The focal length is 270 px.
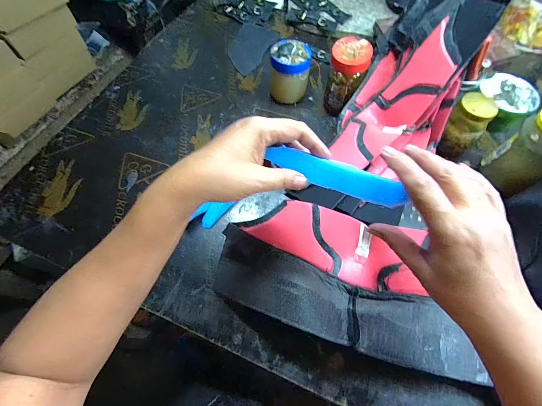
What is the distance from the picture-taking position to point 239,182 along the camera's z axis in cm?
23.1

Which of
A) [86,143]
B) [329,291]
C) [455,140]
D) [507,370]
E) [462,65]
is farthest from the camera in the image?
[86,143]

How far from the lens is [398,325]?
1.026 feet

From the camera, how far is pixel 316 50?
0.618 metres

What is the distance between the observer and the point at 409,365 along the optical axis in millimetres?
287

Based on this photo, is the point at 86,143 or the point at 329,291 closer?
the point at 329,291

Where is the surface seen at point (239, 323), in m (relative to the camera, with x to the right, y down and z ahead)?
(-0.042, 0.164, 0.365)

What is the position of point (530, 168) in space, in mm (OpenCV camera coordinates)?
(370, -49, 385)

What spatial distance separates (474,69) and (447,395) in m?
0.488

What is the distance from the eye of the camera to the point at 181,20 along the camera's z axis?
679 mm

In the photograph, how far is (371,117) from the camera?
1.516 feet

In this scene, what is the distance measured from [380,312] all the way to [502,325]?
149 millimetres

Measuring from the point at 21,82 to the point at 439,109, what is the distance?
3.541 ft

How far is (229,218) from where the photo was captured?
0.435m

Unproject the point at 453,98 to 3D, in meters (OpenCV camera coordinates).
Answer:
(0.286, -0.163, 0.423)

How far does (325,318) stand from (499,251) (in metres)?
0.188

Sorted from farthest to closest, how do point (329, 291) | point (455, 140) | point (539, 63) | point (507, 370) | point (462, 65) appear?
point (539, 63) > point (455, 140) > point (462, 65) > point (329, 291) > point (507, 370)

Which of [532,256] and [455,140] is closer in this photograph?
[532,256]

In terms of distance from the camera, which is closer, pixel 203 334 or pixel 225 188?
pixel 225 188

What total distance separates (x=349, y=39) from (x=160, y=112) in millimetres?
378

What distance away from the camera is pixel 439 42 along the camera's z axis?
0.392m

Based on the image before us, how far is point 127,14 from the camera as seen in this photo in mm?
856

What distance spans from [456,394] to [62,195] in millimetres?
639
